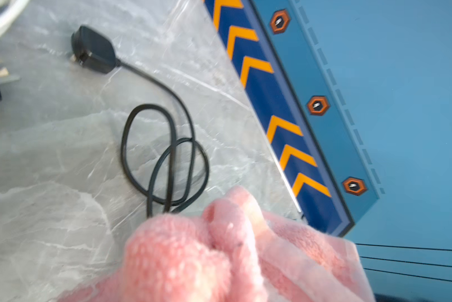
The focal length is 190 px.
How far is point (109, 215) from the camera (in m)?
0.217
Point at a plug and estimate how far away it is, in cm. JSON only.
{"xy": [91, 45], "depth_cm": 21.7}
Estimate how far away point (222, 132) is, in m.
0.374
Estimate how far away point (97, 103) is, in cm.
24.1
